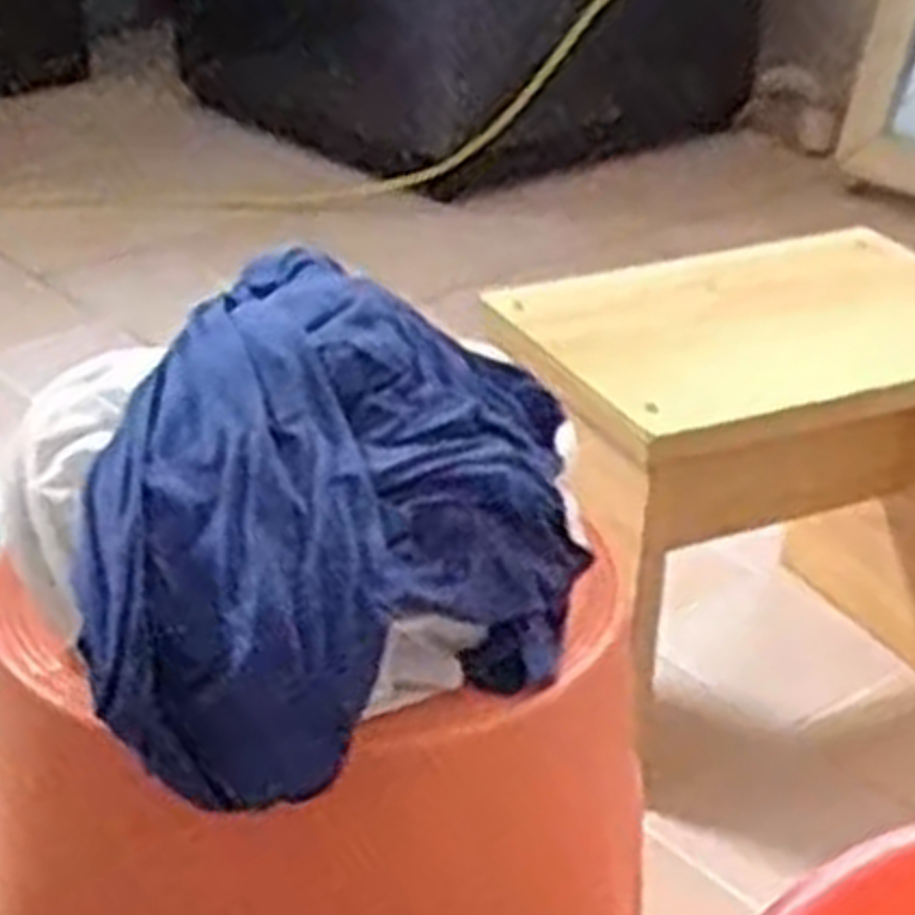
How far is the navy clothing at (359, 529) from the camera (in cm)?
63.2
